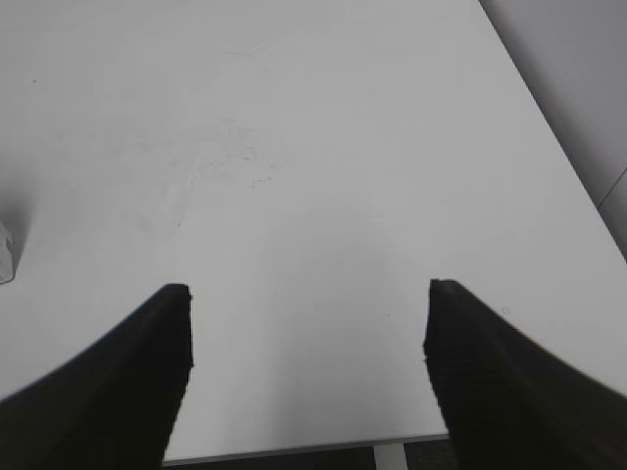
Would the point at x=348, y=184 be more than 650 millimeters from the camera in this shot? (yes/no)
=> no
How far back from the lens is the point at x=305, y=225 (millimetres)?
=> approximately 433 millimeters
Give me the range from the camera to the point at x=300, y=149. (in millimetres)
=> approximately 492 millimeters
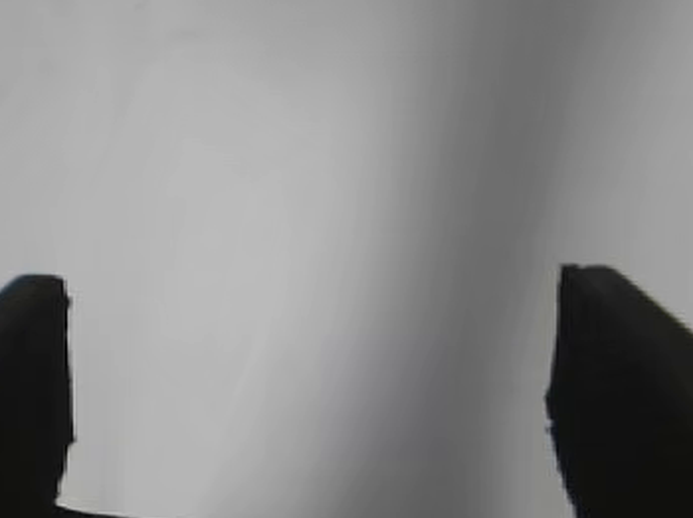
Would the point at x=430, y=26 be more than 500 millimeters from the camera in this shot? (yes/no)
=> no
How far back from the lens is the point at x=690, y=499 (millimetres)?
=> approximately 88 millimeters
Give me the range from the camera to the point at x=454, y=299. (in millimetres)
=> approximately 332 millimeters
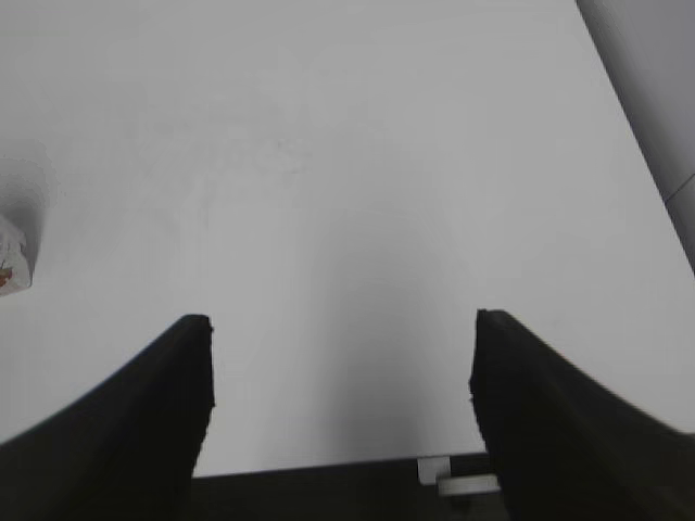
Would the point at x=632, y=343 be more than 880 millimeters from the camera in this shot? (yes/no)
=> no
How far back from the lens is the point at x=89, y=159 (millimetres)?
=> approximately 468 millimeters
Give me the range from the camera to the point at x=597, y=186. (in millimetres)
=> approximately 466 millimeters
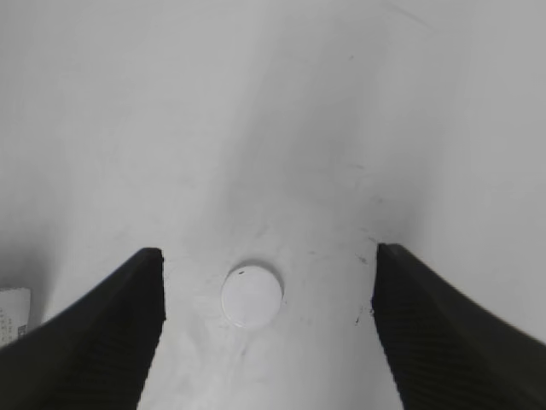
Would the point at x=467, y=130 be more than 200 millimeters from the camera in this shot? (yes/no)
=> yes
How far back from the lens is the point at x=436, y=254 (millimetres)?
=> approximately 272 millimeters
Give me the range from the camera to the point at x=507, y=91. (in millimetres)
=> approximately 284 millimeters
